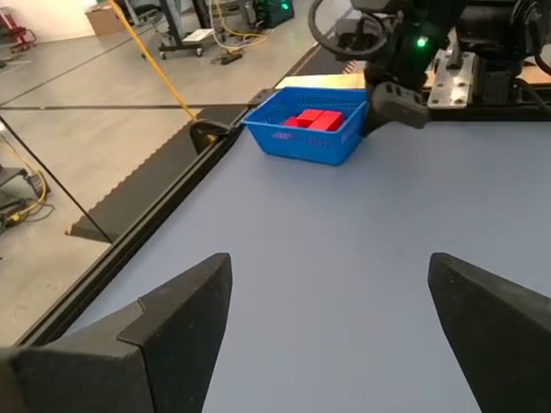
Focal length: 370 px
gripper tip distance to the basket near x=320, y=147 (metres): 0.374
